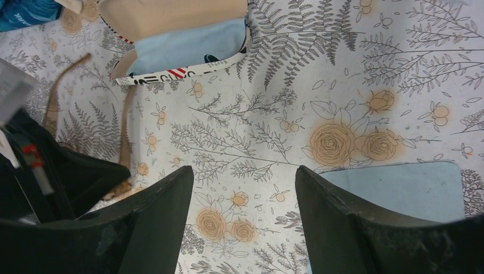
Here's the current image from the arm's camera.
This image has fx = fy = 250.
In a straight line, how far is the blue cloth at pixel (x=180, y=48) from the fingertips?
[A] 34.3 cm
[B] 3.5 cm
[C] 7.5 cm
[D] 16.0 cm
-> [D]
